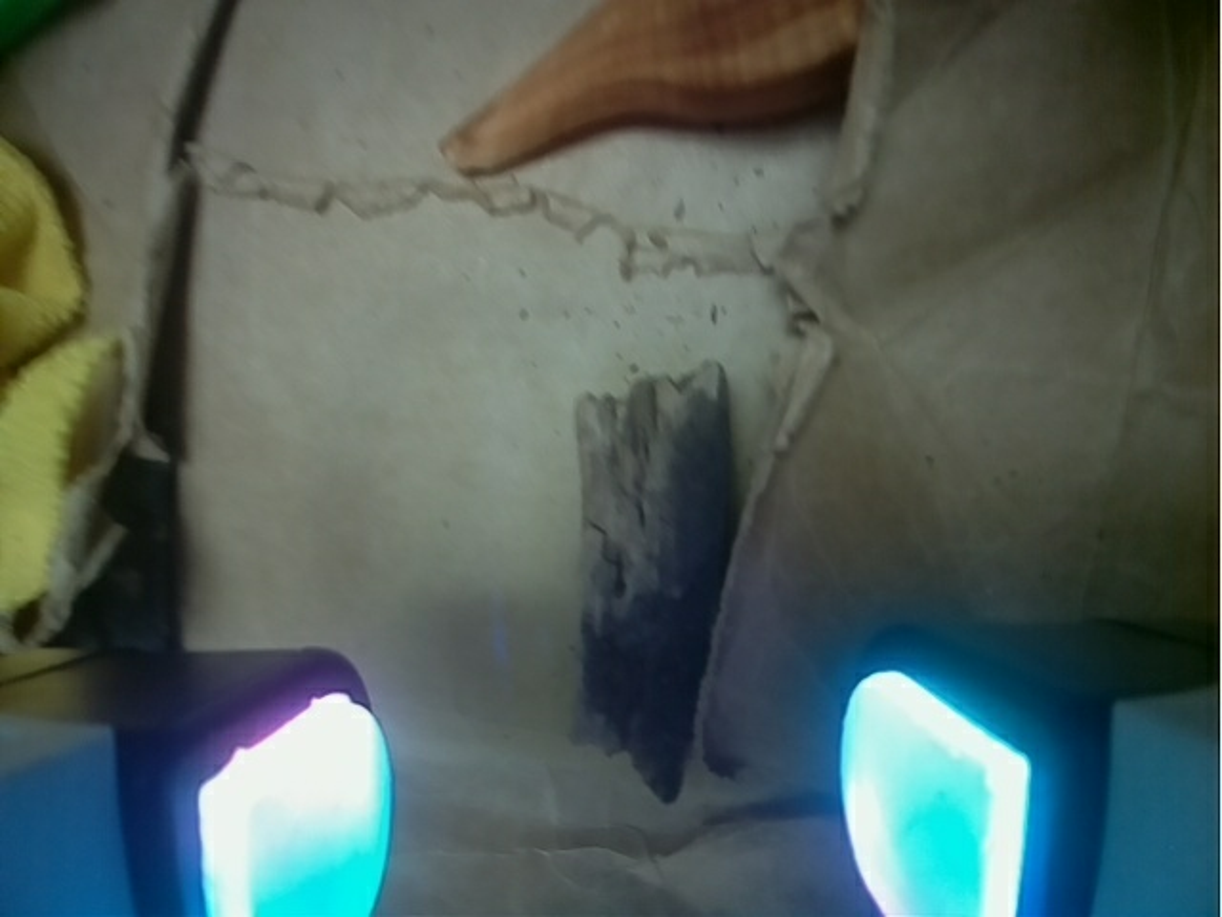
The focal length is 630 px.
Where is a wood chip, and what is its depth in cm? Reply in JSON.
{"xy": [655, 574], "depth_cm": 10.0}
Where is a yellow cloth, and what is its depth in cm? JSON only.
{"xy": [39, 383], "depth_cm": 9.3}
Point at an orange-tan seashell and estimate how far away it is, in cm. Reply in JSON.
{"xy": [648, 77], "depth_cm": 8.3}
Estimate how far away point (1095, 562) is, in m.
0.092
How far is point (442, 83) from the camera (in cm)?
9.8
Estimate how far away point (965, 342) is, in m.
0.091
